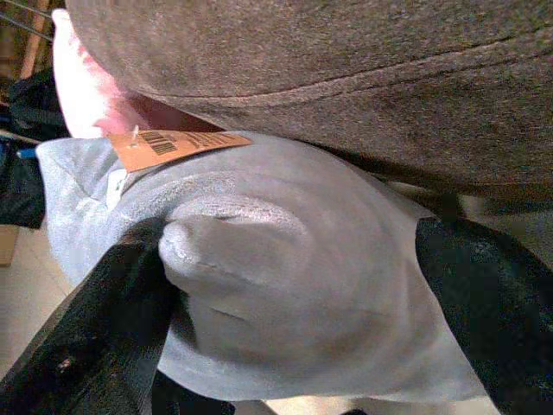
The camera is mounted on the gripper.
Prompt: Is the camera closer to pixel column 298, row 262 than to pixel column 276, row 70? (Y/N)
Response: Y

Prompt: Compare the depth of pixel column 199, row 79 and pixel column 488, row 373; which is closer to the camera?
Response: pixel column 488, row 373

Prompt: Check if pixel column 253, row 195 is closer to camera than pixel column 452, row 126. (Y/N)
Response: Y

Prompt: What is the distance between the camera and pixel column 118, row 47? (Unit: cm) Leave out the unit.
Response: 18.0

Prompt: Could you tell me how far apart pixel column 276, row 70 and pixel column 118, row 47 really are? (Unit: cm) Leave out the unit.
Response: 10.6

Prompt: Measure the straight-line distance from pixel column 488, row 373 to pixel column 199, row 79. (Unit: cm) Leave out the unit.
Response: 14.3

